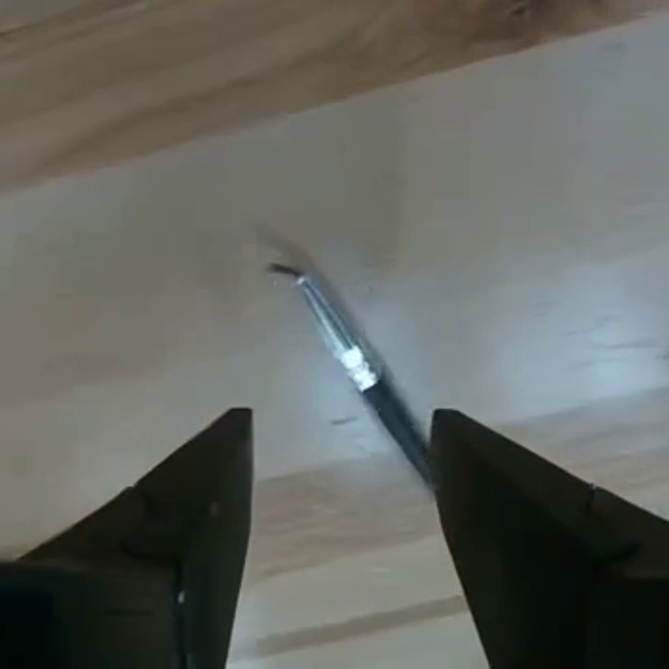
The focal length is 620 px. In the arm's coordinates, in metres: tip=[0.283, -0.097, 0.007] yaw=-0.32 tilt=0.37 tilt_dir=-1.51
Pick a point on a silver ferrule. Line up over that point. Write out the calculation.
Silver ferrule: at (333, 337)
Spot straight below the gripper: (325, 358)
Error right in the image ≈ 0.001 m
Error up in the image ≈ 0.006 m
Image right, in the arm's axes = (cos(yaw), sin(yaw)) = (cos(-0.32), sin(-0.32)) = (0.949, -0.315)
Image up, in the arm's axes = (-sin(yaw), cos(yaw)) = (0.315, 0.949)
Move = error right × image right + error up × image up = 0.001 × (0.949, -0.315) + 0.006 × (0.315, 0.949) = (0.003, 0.005) m
Goal = tip + move = (0.283, -0.097) + (0.003, 0.005) = (0.286, -0.092) m
Length of the move = √(0.003² + 0.005²) = 0.006 m
Lined up already (within 0.02 m)? 0.006 < 0.02, so yes
